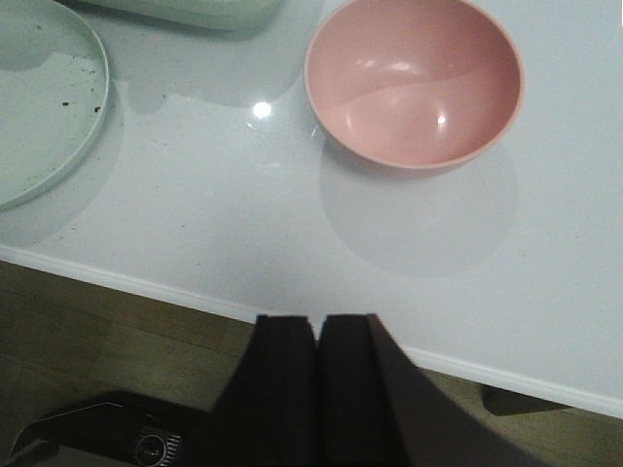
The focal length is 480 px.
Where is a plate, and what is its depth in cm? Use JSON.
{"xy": [54, 77], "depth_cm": 36.1}
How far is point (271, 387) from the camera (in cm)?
8.1
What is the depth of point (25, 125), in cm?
34.7
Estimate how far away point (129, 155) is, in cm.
34.3
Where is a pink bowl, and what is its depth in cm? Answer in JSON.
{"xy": [414, 83], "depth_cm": 34.8}
